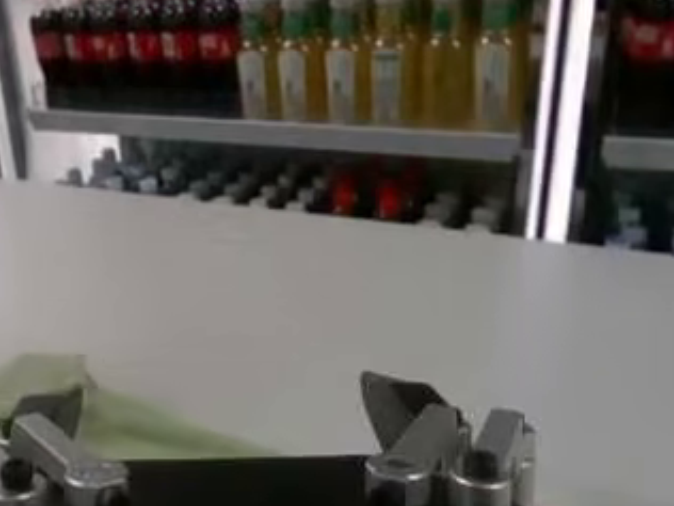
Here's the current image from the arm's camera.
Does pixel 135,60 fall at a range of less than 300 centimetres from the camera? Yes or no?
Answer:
yes
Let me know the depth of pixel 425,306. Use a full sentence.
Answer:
Relative to the camera, pixel 425,306 sits at a depth of 44 centimetres.
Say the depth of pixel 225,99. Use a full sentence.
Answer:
Looking through the camera, pixel 225,99 is about 116 centimetres away.
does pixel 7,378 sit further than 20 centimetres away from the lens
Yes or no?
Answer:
yes
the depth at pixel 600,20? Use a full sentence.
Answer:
Relative to the camera, pixel 600,20 sits at a depth of 86 centimetres.
